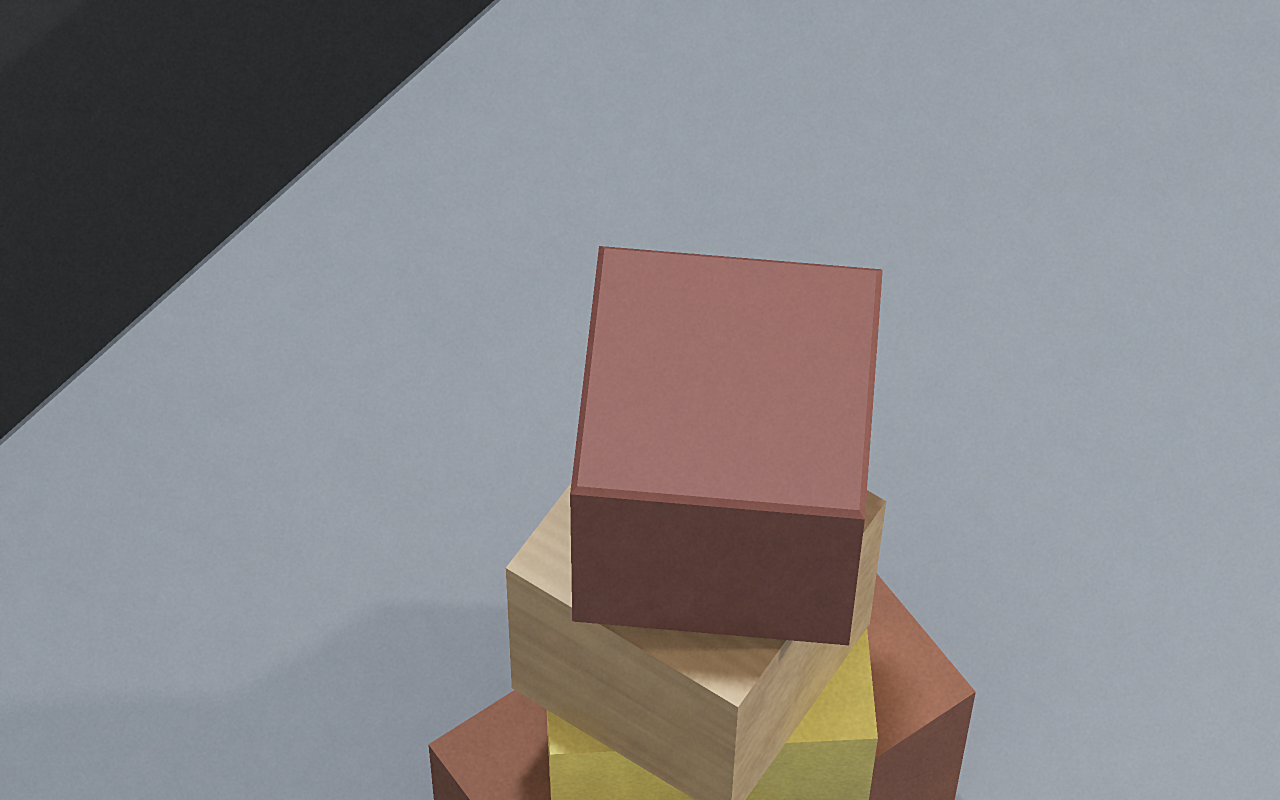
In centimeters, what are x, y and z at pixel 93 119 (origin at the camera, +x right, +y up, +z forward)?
(-13.0, 6.7, 89.4)

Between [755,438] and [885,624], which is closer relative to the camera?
[755,438]

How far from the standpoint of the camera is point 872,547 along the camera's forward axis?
585 mm

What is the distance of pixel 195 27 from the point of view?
0.906 m

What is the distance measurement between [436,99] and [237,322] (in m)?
0.064

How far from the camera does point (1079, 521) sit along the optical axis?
0.705 m

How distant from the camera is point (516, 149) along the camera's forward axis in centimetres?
74.6

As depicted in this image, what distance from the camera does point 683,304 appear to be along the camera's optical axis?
0.545 meters

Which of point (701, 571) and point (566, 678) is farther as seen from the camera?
point (566, 678)

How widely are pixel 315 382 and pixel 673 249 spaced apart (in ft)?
0.246

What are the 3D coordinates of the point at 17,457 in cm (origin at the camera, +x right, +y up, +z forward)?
(-11.7, -1.1, 71.0)

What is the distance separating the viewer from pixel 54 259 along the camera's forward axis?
0.921 meters

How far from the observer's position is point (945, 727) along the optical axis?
0.641 metres

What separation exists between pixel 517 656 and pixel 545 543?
3.0 centimetres

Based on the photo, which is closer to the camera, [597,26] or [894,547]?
[894,547]

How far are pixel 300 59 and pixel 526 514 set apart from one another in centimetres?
28.3

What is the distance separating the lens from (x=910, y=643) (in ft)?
2.104
